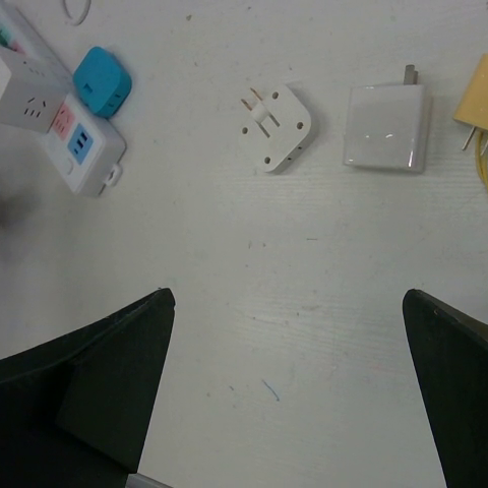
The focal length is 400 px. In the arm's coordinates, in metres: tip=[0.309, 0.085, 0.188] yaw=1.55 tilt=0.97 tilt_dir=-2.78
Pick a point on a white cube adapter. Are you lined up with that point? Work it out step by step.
White cube adapter: at (386, 134)
Spot straight below the gripper: (402, 273)
Offset right in the image: about -0.003 m
Offset up in the image: about 0.098 m
Image right, in the arm's axes = (cos(yaw), sin(yaw)) = (cos(1.55), sin(1.55)) = (0.021, 1.000)
Image up, in the arm's axes = (-sin(yaw), cos(yaw)) = (-1.000, 0.021)
Move = offset right * image right + offset up * image up = -0.003 * (0.021, 1.000) + 0.098 * (-1.000, 0.021) = (-0.098, -0.001) m
Target = tip + move = (0.309, 0.085) + (-0.098, -0.001) = (0.211, 0.084) m
Distance to move = sqrt((-0.098)^2 + (-0.001)^2) = 0.098 m
Lined up (within 0.02 m)? 0.098 >= 0.02, so no
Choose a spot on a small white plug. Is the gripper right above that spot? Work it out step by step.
Small white plug: at (276, 134)
Spot straight below the gripper: (402, 273)
Offset right in the image: about -0.098 m
Offset up in the image: about 0.113 m
Image right, in the arm's axes = (cos(yaw), sin(yaw)) = (cos(1.55), sin(1.55)) = (0.021, 1.000)
Image up, in the arm's axes = (-sin(yaw), cos(yaw)) = (-1.000, 0.021)
Move = offset right * image right + offset up * image up = -0.098 * (0.021, 1.000) + 0.113 * (-1.000, 0.021) = (-0.115, -0.096) m
Target = tip + move = (0.309, 0.085) + (-0.115, -0.096) = (0.194, -0.011) m
Distance to move = sqrt((-0.115)^2 + (-0.096)^2) = 0.150 m
Lined up (within 0.02 m)? 0.150 >= 0.02, so no
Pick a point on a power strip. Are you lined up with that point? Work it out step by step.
Power strip: at (83, 146)
Spot straight below the gripper: (402, 273)
Offset right in the image: about -0.329 m
Offset up in the image: about 0.128 m
Image right, in the arm's axes = (cos(yaw), sin(yaw)) = (cos(1.55), sin(1.55)) = (0.021, 1.000)
Image up, in the arm's axes = (-sin(yaw), cos(yaw)) = (-1.000, 0.021)
Move = offset right * image right + offset up * image up = -0.329 * (0.021, 1.000) + 0.128 * (-1.000, 0.021) = (-0.135, -0.326) m
Target = tip + move = (0.309, 0.085) + (-0.135, -0.326) = (0.174, -0.241) m
Distance to move = sqrt((-0.135)^2 + (-0.326)^2) = 0.353 m
Lined up (within 0.02 m)? 0.353 >= 0.02, so no
